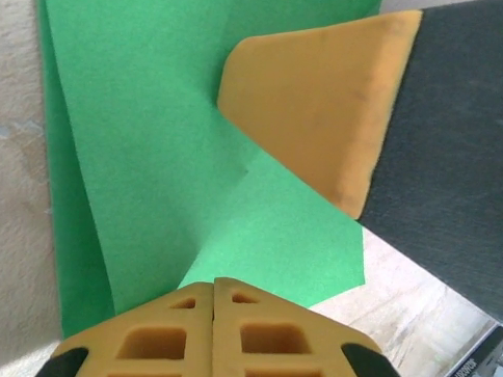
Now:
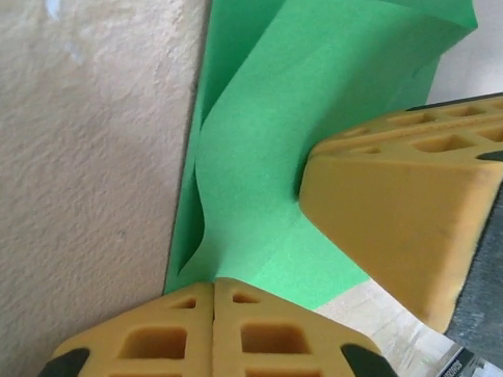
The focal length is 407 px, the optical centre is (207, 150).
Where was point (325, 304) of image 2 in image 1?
hidden
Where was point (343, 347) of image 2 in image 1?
on the gripper
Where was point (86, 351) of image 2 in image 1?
on the gripper
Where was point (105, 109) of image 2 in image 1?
out of view
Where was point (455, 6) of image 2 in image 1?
out of view
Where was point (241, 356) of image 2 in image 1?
on the gripper
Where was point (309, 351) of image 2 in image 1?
on the gripper
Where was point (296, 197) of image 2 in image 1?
moved
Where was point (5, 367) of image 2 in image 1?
out of view
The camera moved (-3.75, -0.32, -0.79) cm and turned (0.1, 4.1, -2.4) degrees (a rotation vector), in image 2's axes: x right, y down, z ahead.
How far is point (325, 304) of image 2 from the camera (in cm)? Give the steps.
In image 1: hidden, so can't triangulate
Estimated depth: about 13.9 cm
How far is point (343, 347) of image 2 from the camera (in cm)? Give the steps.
In image 1: it moves with the camera, so can't triangulate
Estimated depth: about 6.2 cm
